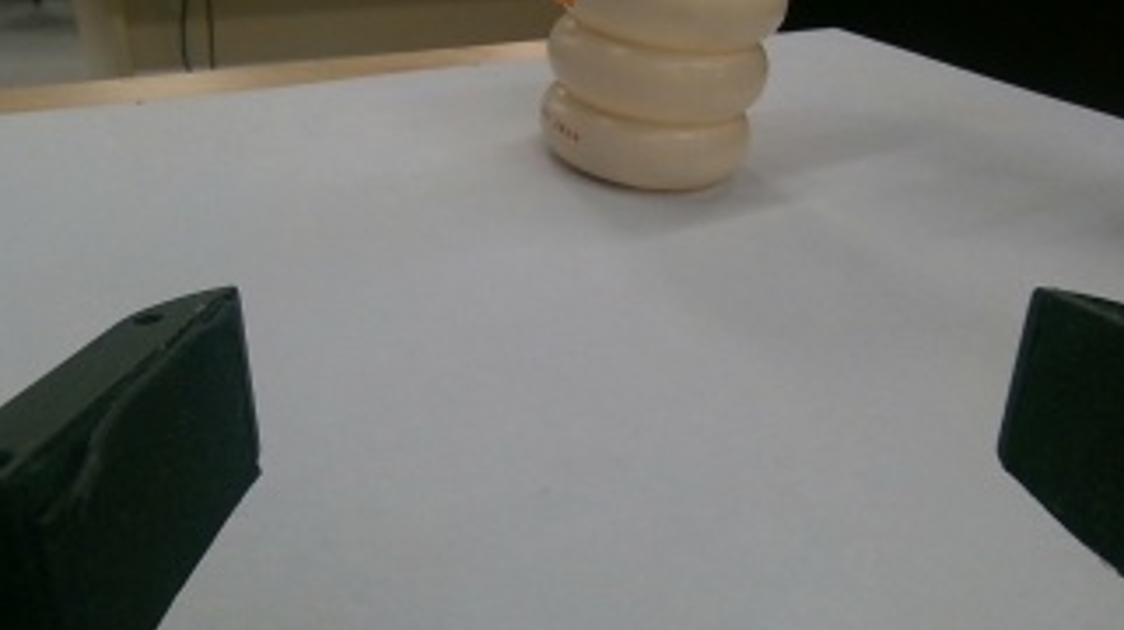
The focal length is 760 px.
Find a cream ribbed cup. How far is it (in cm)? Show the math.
Pixel: (663, 61)
Endpoints: (549, 46), (764, 79)
Size in pixels = sqrt((764 - 549)^2 + (79 - 46)^2) = 218 px
Real size ≈ 9.7 cm
Distance from the camera = focal length * real size / size in pixels = 760 * 9.7 / 218 = 33.8 cm
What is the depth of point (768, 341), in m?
0.266
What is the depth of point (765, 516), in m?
0.198
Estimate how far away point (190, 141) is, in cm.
35.0
